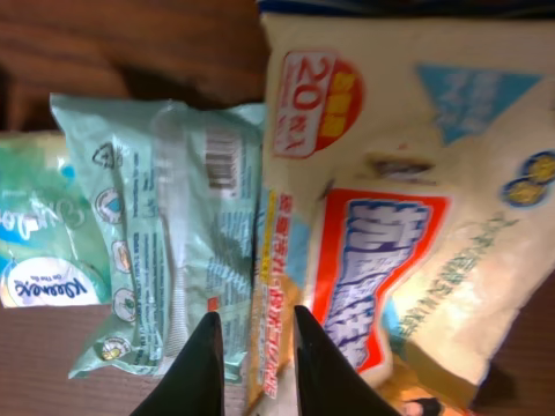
the barcode at pixel (223, 142) physical width	0.5 inches
the barcode at pixel (223, 142) length estimate	1.0 inches
depth to the teal packet at pixel (167, 156)	5.3 inches
Distance (the teal packet at pixel (167, 156), the barcode at pixel (223, 142))	1.0 inches
